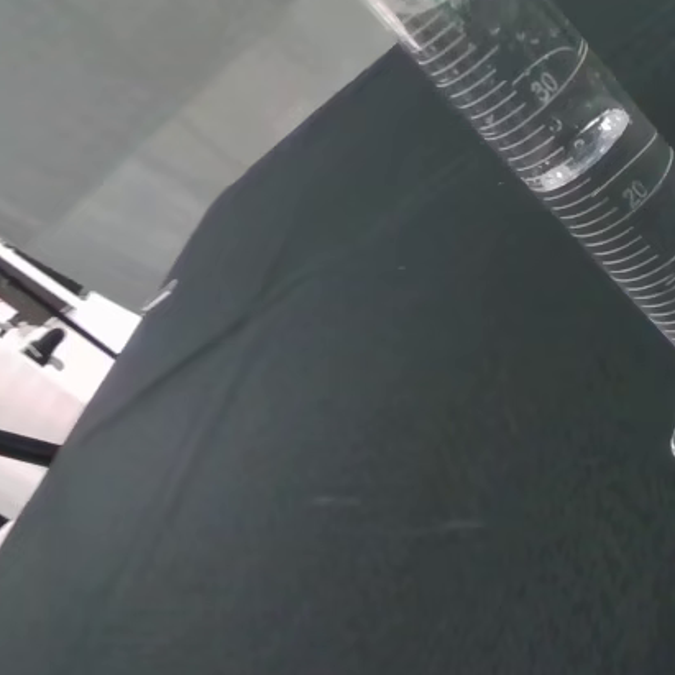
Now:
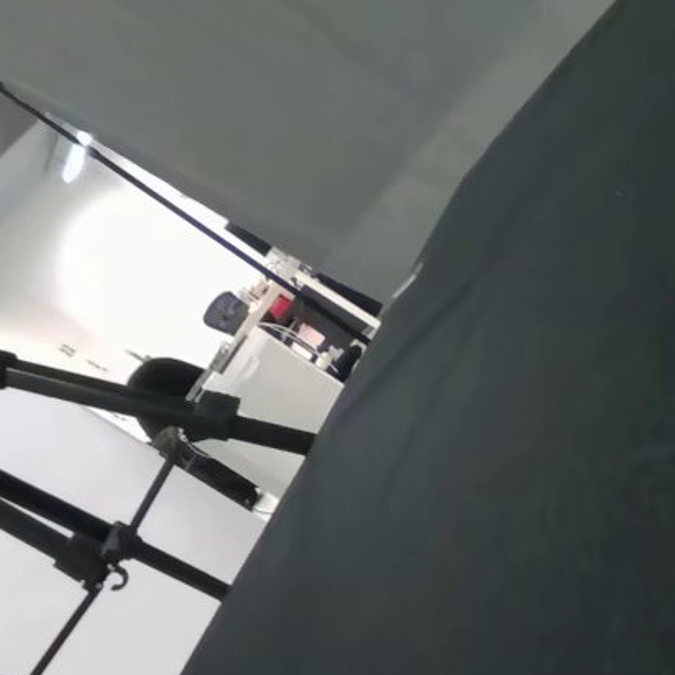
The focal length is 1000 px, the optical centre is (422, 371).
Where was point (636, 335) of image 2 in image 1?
[430, 417]
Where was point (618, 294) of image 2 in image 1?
[410, 374]
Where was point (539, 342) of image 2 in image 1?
[331, 402]
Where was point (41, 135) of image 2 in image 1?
out of view
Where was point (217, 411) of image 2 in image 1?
out of view
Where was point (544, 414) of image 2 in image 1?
[344, 475]
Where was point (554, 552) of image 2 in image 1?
[366, 606]
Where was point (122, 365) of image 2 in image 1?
out of view
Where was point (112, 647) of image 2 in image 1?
out of view
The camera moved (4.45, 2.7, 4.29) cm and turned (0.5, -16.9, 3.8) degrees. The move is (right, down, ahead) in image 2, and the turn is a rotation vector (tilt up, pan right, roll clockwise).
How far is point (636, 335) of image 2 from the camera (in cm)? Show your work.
In image 1: (430, 417)
Lens distortion: small
Corrected for the turn = (430, 417) rotated by (-0.5, 16.9, -3.8) degrees = (738, 417)
Parallax in x = 738 - 636 = 102 px
Pixels from centre = 738 - 422 = 316 px
Depth = (focal length * move right - pixels from centre * move ahead) / parallax = (1000 * 4.45 - 316 * 4.29) / 102 = (4450 - 1355.64) / 102 = 3094.36 / 102 = 30.3 cm
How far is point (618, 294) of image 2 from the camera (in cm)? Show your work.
In image 1: (410, 374)
Lens distortion: small
Corrected for the turn = (410, 374) rotated by (-0.5, 16.9, -3.8) degrees = (713, 374)
Parallax in x = 713 - 618 = 95 px
Pixels from centre = 713 - 422 = 291 px
Depth = (focal length * move right - pixels from centre * move ahead) / parallax = (1000 * 4.45 - 291 * 4.29) / 95 = (4450 - 1248.39) / 95 = 3201.61 / 95 = 33.7 cm
